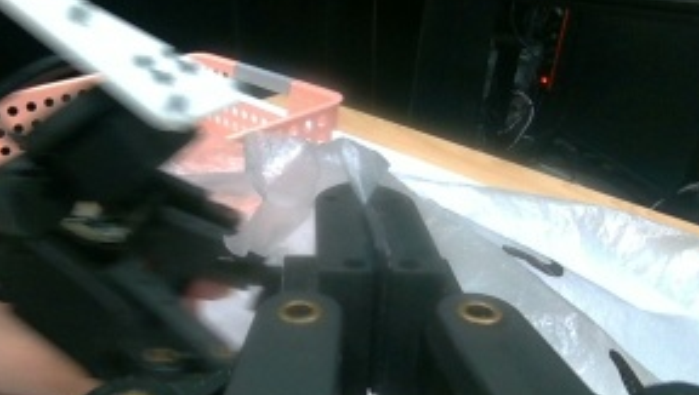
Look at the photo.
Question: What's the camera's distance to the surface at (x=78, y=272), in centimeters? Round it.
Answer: approximately 14 cm

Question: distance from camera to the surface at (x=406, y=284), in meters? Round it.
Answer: approximately 0.08 m

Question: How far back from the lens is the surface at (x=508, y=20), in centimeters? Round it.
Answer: approximately 191 cm

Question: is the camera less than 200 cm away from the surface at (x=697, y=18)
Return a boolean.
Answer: true

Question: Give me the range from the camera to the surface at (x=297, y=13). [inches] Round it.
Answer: approximately 58 in

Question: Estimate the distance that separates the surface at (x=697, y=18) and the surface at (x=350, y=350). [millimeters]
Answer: approximately 1077 mm

